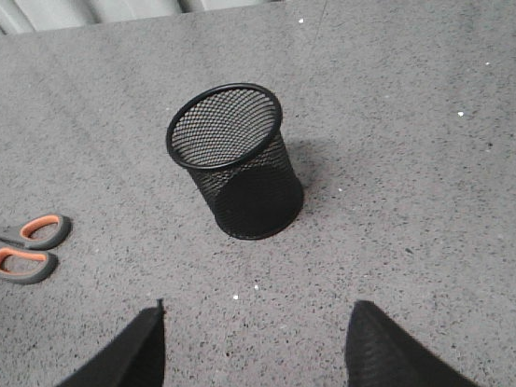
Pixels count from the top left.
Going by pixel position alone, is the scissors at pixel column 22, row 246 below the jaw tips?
No
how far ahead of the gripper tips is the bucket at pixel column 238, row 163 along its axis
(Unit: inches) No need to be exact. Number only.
8
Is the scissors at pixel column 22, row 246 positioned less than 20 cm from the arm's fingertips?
No
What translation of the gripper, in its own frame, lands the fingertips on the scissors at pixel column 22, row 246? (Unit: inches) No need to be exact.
left by 9, then down by 5, then forward by 13
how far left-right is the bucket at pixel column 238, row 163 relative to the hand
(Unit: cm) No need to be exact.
left by 1
